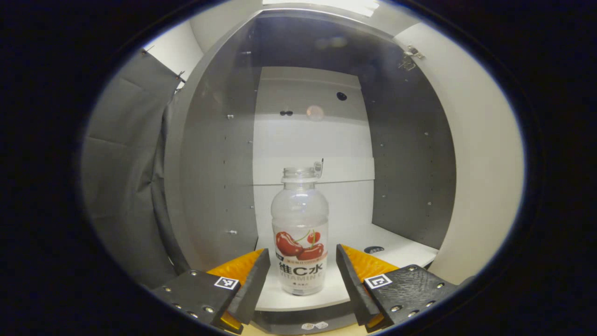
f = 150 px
**What depth would a depth sensor at the camera report for point (344, 193) (centimeters)? Roughly is fine. Number only.**
41

**How far is point (278, 115) from me, looking through this camera (centimeters)? Roughly is fine. Number only.**
39

**please estimate depth for point (321, 200)
(in centimeters) Roughly is fine. Number only.**
16

**Point (202, 168) or point (328, 195): which one is farther away from the camera?**
point (328, 195)

**How far off is point (282, 237) from whoever took this picture (centimeters)? Roughly is fine. Number only.**
14

